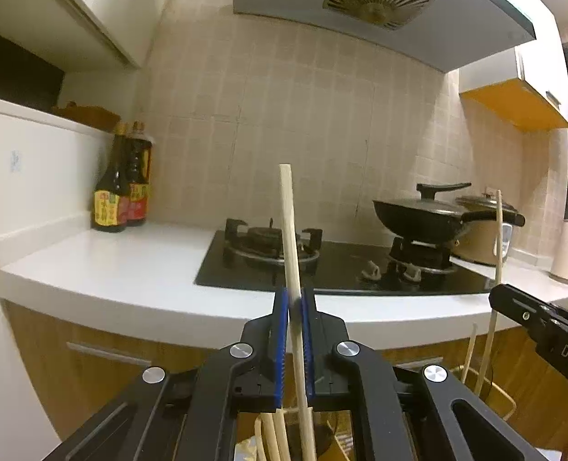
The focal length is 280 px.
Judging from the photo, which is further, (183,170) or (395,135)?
(395,135)

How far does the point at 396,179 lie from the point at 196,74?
79.3cm

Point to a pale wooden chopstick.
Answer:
[290,226]

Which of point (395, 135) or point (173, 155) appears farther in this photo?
point (395, 135)

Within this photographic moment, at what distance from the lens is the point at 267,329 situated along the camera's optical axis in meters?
0.096

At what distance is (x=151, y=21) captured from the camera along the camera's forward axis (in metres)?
0.665

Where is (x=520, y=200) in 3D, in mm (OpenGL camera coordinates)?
(1227, 153, -1071)

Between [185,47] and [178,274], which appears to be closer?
[178,274]

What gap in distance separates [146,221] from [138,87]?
1.489 ft

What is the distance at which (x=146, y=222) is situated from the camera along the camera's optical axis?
0.789 metres

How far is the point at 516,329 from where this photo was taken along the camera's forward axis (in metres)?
0.462

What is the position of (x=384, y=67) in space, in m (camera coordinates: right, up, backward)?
(0.370, 0.612, -0.876)

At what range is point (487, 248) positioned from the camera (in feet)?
2.627

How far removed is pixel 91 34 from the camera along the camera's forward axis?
1.469 feet

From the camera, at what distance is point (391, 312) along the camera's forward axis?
15.25 inches

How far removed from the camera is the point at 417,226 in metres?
0.646

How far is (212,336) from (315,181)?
68.9 cm

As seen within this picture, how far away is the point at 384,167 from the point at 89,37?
1.032 meters
